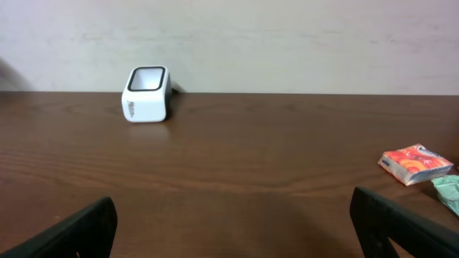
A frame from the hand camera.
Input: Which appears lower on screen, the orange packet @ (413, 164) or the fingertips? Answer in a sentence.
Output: In the photo, the fingertips appear lower than the orange packet @ (413, 164).
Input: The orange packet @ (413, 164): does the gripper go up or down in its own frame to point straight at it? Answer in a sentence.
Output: Move the gripper down.
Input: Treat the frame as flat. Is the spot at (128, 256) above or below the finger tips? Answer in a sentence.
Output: In the frame, the spot at (128, 256) is below the finger tips.
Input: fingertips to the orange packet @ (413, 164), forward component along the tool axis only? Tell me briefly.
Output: 19.8cm in the pointing direction.
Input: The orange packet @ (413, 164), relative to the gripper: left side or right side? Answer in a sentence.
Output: I'm going with right.
